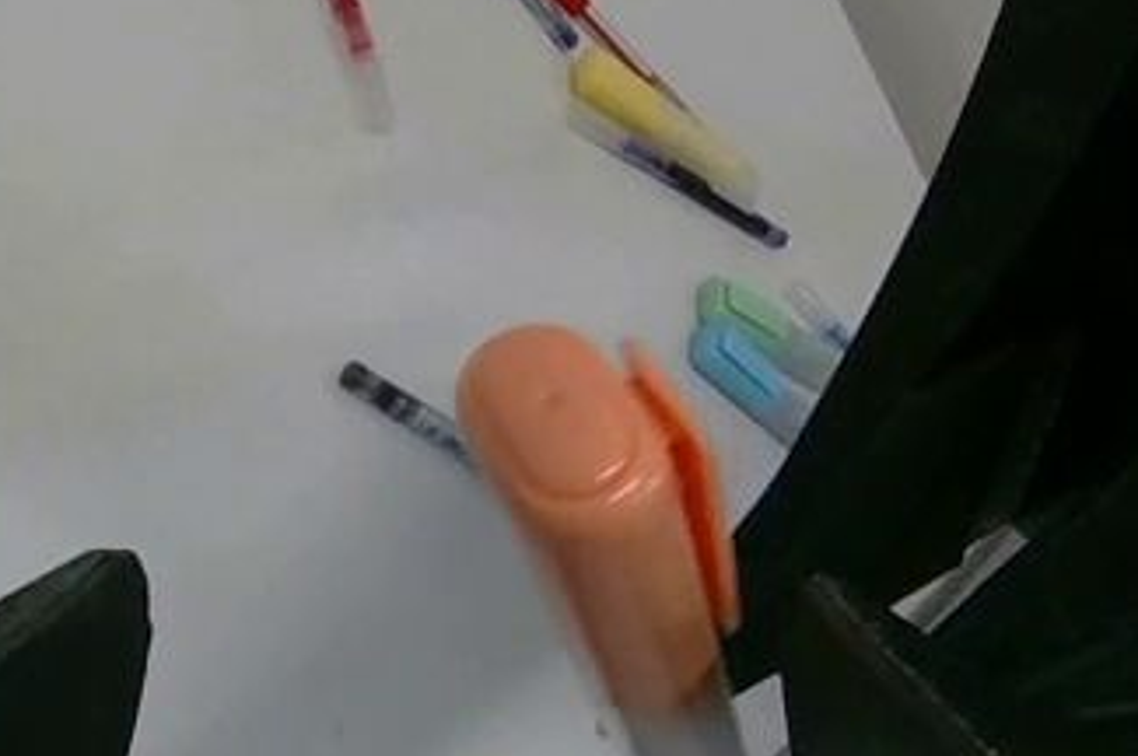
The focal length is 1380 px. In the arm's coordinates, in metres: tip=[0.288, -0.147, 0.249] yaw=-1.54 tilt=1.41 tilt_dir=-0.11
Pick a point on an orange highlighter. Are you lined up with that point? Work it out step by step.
Orange highlighter: at (593, 453)
Where the gripper would land if lowered vertically: (455, 593)
Error right in the image ~ -0.016 m (measured in the arm's xy plane; from this camera angle, the point appears right of the landing spot)
Error up in the image ~ -0.004 m
Image right, in the arm's axes = (cos(yaw), sin(yaw)) = (cos(-1.54), sin(-1.54)) = (0.031, -1.000)
Image up, in the arm's axes = (-sin(yaw), cos(yaw)) = (1.000, 0.031)
Move = error right * image right + error up * image up = -0.016 * (0.031, -1.000) + (-0.004) * (1.000, 0.031) = (-0.004, 0.016) m
New position = tip + move = (0.288, -0.147) + (-0.004, 0.016) = (0.284, -0.131) m
Length of the move = sqrt((-0.004)**2 + 0.016**2) = 0.016 m
Lined up (within 0.02 m)? 0.016 < 0.02, so yes
